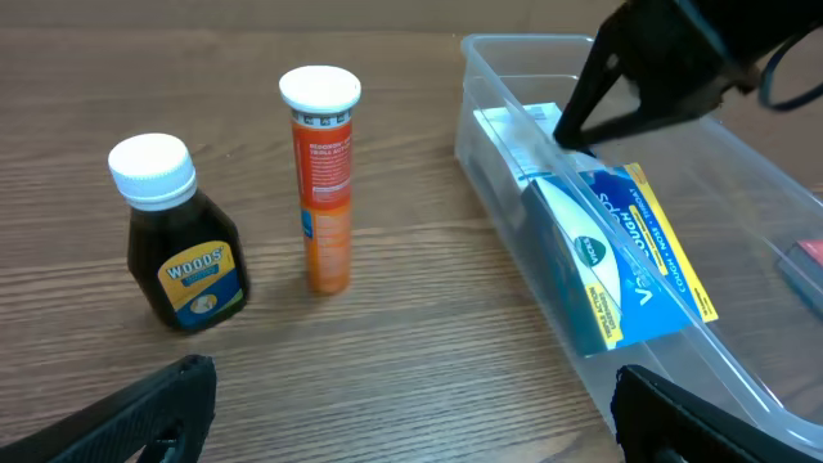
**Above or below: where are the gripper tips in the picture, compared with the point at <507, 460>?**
The gripper tips appear above the point at <507, 460> in the picture.

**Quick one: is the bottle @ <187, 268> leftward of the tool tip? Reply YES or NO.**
YES

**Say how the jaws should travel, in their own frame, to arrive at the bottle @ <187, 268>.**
In the gripper frame, the offset from the fingertips to the bottle @ <187, 268> is 10.9 cm to the left, 3.1 cm down and 10.2 cm forward.

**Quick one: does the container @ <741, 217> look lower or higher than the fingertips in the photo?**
The container @ <741, 217> is higher in the photo.

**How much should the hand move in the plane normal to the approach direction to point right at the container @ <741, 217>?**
Move 21.1 cm to the right and 3.6 cm down.

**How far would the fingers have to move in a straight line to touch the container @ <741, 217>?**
27.5 cm, roughly.

